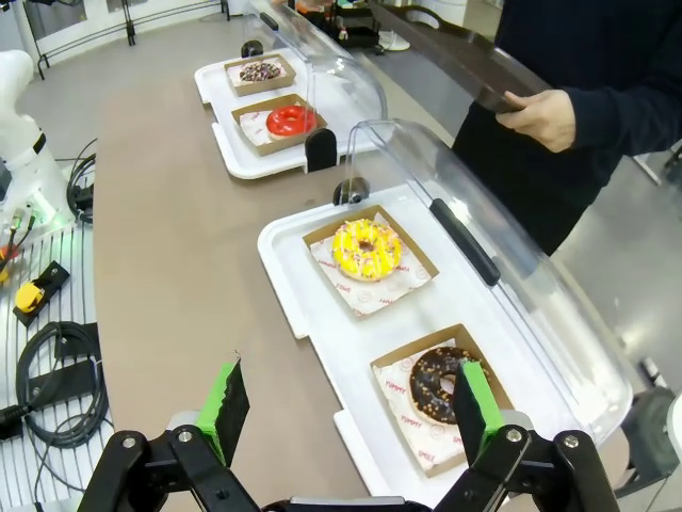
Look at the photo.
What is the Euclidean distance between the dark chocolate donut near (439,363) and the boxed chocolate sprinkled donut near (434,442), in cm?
Just about 9cm.
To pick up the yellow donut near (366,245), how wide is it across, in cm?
Something like 9cm.
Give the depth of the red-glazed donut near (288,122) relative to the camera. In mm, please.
I'd say 666mm.
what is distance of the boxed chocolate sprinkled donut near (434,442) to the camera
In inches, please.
The depth is 15in.
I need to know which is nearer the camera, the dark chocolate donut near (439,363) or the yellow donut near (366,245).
The closer one is the dark chocolate donut.
